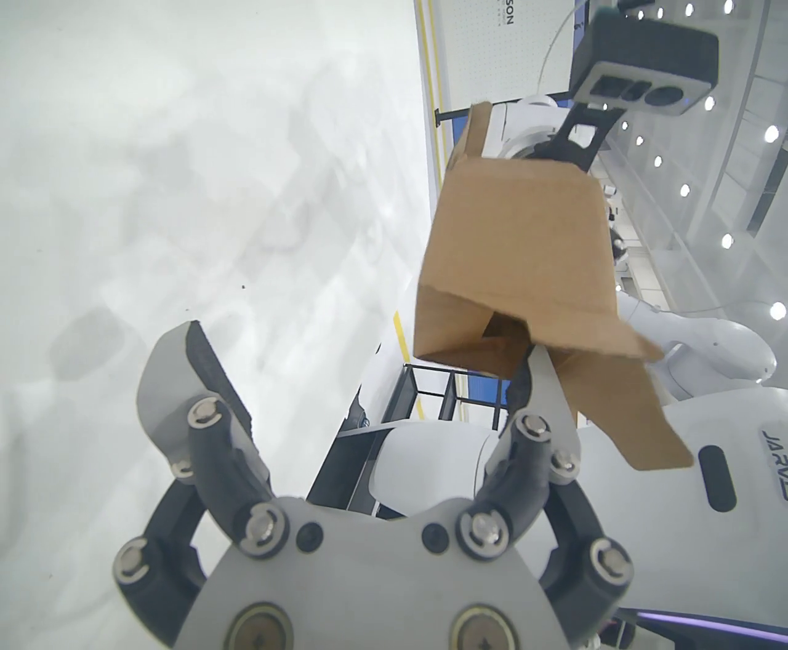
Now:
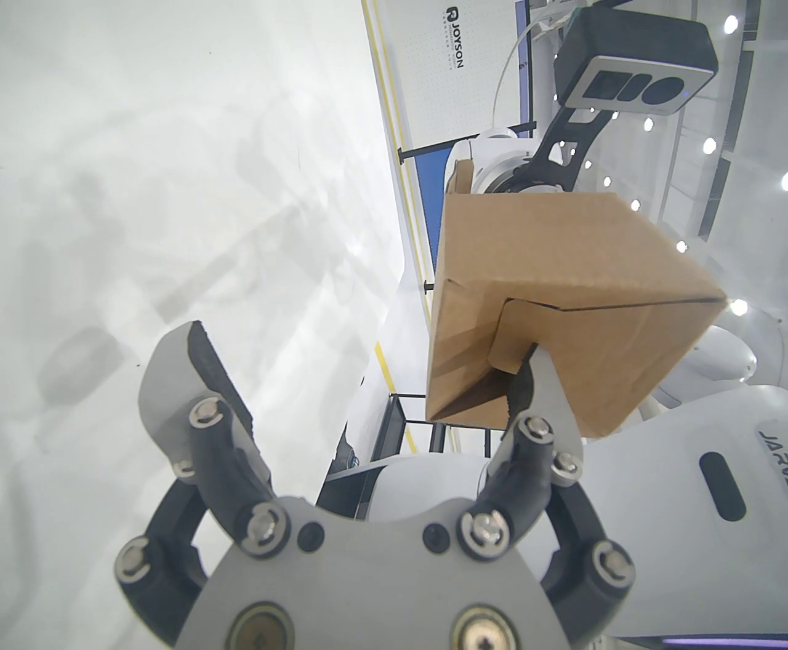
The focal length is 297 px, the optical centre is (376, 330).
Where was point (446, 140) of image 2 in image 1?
[487, 102]
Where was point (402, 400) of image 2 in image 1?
[416, 371]
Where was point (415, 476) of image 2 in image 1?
[422, 439]
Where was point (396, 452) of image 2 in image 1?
[406, 416]
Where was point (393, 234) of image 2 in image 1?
[423, 204]
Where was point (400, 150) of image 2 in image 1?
[437, 111]
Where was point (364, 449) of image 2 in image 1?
[376, 412]
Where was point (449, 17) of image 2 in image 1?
out of view
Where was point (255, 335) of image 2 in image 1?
[289, 294]
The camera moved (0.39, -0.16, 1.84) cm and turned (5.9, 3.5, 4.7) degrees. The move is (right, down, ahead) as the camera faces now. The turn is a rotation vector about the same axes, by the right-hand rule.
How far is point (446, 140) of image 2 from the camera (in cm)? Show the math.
In image 1: (487, 102)
Lens distortion: too large to triangulate
Depth by eye ≈ 270.9 cm
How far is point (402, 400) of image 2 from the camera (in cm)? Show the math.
In image 1: (416, 371)
Lens distortion: small
Corrected for the turn = (416, 371) rotated by (-5.9, -3.5, -4.7) degrees = (403, 400)
Shift in x = 403 - 402 = 1 px, too small to triangulate
Depth by eye ≈ 249.6 cm
